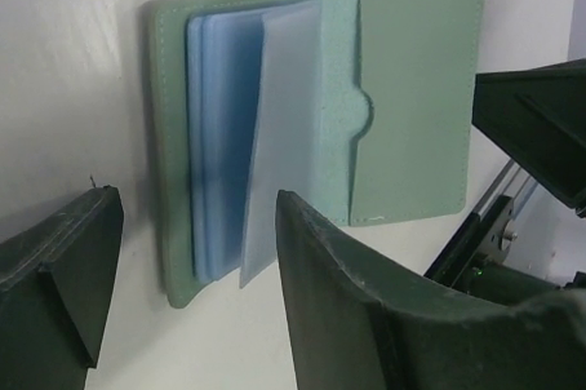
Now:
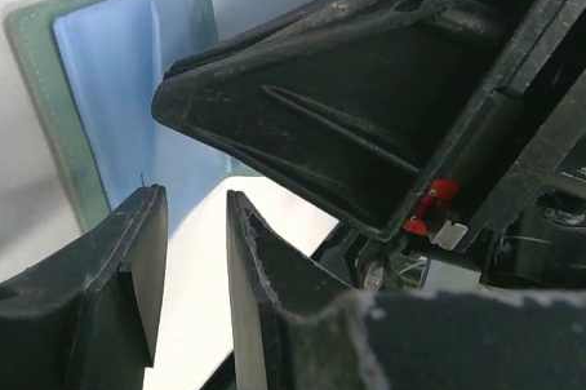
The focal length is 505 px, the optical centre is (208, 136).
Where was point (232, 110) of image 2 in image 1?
moved
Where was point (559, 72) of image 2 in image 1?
out of view
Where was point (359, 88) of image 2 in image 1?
moved
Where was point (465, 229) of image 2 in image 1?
moved
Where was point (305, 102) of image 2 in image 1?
moved
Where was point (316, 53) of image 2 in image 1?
moved
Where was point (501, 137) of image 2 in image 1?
out of view
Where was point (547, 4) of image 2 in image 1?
out of view
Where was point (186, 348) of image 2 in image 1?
out of view
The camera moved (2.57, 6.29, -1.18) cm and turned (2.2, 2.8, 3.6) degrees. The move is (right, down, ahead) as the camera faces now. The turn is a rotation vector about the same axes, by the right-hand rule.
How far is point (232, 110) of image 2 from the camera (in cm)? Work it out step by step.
Same point in image 1: it moved, so can't triangulate
Estimated depth ~ 14.9 cm
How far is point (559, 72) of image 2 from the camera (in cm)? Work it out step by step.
Same point in image 1: out of view, so can't triangulate
Estimated depth ~ 11.5 cm
